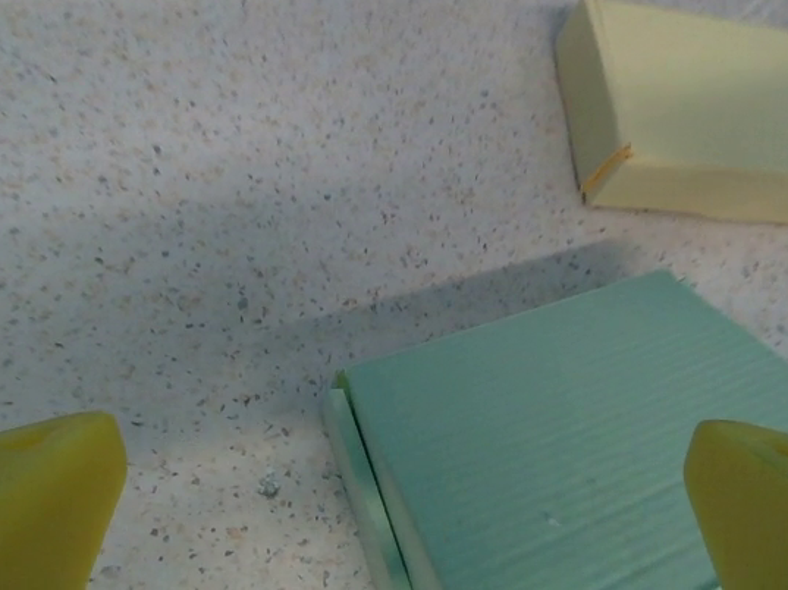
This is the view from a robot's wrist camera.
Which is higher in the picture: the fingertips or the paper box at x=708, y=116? the paper box at x=708, y=116
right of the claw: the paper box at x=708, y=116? yes
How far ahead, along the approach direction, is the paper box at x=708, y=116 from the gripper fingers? approx. 8.3 inches
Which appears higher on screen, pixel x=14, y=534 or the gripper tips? the gripper tips
